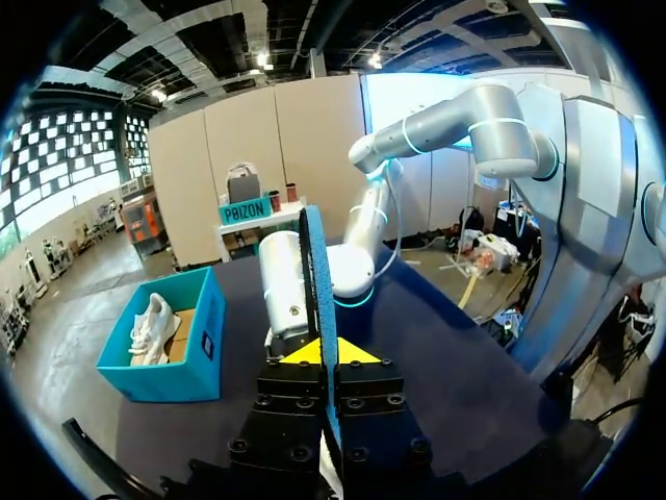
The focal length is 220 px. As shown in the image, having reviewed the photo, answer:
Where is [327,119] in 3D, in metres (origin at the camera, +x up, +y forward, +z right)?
(1.239, 1.736, -0.035)

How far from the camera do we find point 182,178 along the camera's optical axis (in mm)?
1851

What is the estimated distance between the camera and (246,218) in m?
1.589

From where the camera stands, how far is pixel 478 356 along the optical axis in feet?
1.256

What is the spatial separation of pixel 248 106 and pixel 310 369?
2.267 m

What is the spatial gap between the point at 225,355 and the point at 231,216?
1317mm

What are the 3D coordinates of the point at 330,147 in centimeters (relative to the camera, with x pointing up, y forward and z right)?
(99.6, 186.5, -0.7)

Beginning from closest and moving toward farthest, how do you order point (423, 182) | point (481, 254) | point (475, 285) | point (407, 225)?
point (475, 285), point (481, 254), point (423, 182), point (407, 225)

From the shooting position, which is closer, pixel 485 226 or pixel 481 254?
pixel 481 254

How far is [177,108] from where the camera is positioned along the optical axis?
5.316m

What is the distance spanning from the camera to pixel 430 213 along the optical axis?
2448 mm

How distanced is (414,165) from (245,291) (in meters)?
2.170

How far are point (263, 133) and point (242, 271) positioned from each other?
155.1 centimetres

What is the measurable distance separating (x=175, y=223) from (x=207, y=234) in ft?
1.482

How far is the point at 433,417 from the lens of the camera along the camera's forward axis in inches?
11.47

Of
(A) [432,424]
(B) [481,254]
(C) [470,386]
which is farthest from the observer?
(B) [481,254]

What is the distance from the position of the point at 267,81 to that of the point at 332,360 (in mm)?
8540

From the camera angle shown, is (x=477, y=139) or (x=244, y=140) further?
(x=244, y=140)

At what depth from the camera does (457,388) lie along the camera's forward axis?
0.332m

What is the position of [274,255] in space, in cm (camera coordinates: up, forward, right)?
(-0.1, 38.3, -10.1)

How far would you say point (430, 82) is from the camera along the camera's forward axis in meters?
1.221

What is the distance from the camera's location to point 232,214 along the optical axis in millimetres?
1549

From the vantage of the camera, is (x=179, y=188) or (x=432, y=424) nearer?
(x=432, y=424)
